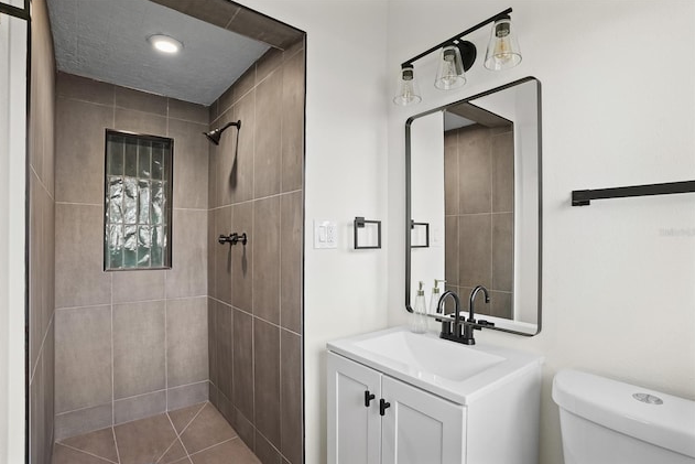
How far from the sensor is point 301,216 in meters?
1.65

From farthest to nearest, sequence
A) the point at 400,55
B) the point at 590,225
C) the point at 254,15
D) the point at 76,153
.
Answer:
the point at 76,153, the point at 400,55, the point at 254,15, the point at 590,225

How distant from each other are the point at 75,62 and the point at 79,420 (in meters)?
2.14

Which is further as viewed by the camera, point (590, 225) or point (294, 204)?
point (294, 204)

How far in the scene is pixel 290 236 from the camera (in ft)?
5.68

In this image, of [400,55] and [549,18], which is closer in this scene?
[549,18]

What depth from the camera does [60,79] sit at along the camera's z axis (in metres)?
2.27

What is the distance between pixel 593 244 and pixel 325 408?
1259mm

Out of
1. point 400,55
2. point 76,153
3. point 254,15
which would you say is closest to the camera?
point 254,15

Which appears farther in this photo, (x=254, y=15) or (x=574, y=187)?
(x=254, y=15)

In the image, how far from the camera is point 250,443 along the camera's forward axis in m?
2.18

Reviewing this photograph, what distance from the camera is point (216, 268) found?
2.67 m

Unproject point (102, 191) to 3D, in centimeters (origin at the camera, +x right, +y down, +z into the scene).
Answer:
(-155, -26, 240)

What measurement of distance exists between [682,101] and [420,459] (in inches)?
49.9

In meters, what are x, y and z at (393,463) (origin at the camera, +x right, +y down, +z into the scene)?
(0.15, 0.75, 1.24)

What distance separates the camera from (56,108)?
225 centimetres

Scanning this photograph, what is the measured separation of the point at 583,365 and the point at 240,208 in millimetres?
1838

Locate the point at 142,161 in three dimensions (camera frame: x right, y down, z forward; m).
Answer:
(-1.40, -0.48, 2.59)

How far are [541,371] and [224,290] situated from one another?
6.29ft

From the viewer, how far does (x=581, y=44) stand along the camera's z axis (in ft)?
4.11

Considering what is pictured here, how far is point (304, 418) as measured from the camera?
166cm

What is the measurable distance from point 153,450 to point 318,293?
147cm

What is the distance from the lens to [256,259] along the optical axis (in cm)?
208
